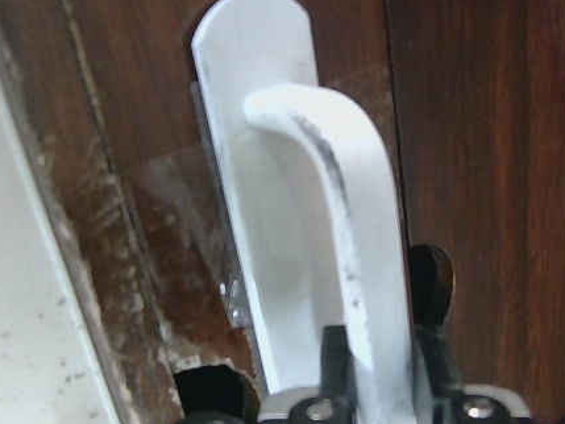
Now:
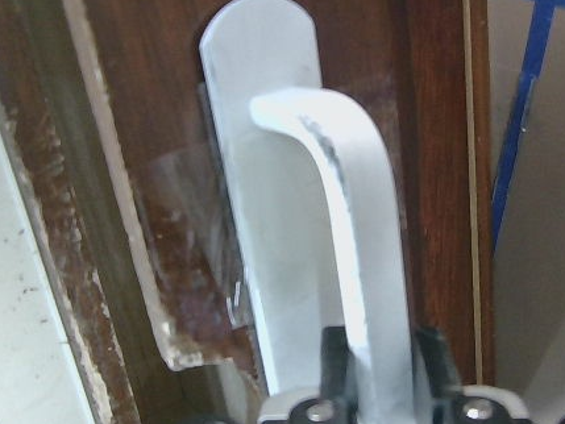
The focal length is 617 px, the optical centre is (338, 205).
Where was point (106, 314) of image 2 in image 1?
[176, 400]
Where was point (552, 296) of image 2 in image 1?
out of view
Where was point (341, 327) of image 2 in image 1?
moved
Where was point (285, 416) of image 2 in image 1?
moved
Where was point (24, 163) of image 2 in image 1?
[65, 212]
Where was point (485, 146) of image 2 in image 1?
out of view
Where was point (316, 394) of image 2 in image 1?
moved
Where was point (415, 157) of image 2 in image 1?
[526, 165]
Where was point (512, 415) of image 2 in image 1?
on the gripper
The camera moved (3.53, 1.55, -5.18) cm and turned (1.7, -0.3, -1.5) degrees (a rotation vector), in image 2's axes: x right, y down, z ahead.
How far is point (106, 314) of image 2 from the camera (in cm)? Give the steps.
Match in image 1: (176, 400)
Lens distortion: small
With the camera's turn undone = (176, 400) rotated by (-1.7, 0.3, 1.5) degrees = (173, 416)
Parallax in y = 416 - 314 = 102 px
Pixels from centre = 416 - 205 = 211 px
Depth = (focal length · move down - pixels from centre · move ahead) / parallax = (617 · 1.55 - 211 · (-5.18)) / 102 = (956.35 - (-1092.98)) / 102 = 2049.33 / 102 = 20.1 cm
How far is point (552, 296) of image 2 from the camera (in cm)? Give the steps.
Match in image 1: out of view, so can't triangulate
Estimated depth ≈ 30.8 cm
